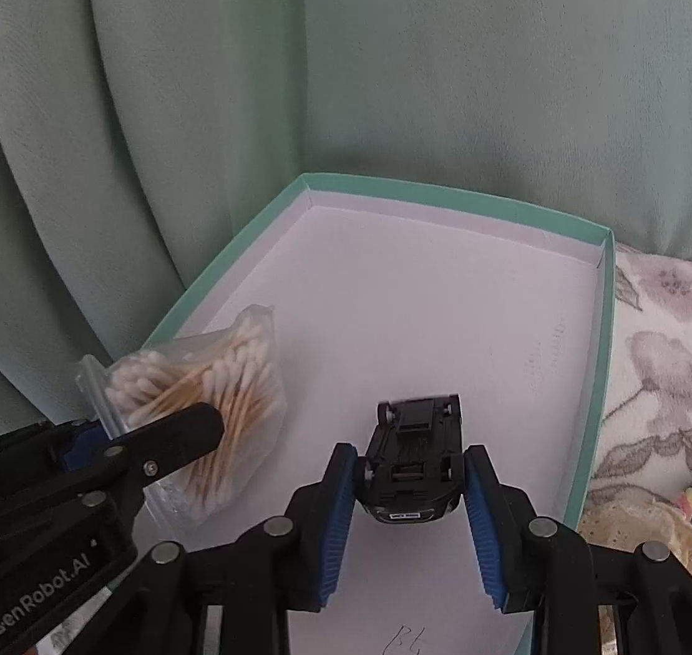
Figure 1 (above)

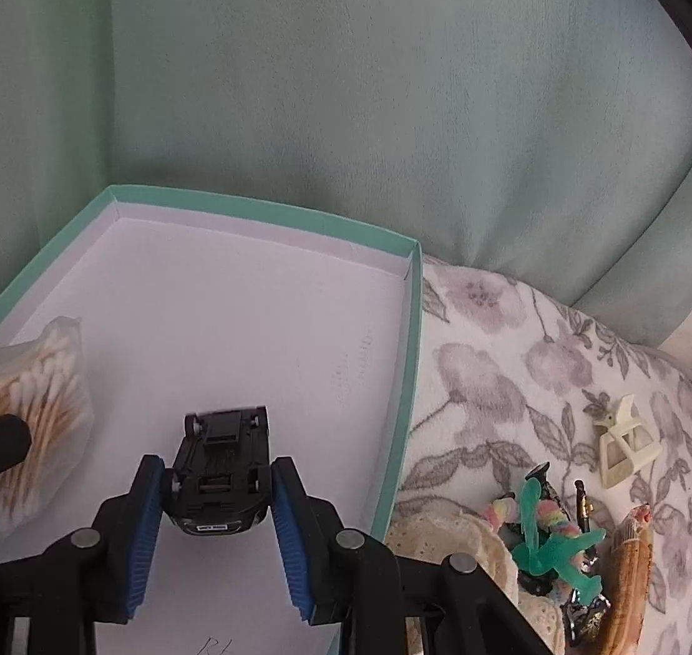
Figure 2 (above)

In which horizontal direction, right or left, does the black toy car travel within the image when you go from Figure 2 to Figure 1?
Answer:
right
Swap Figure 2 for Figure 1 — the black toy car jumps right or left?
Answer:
right
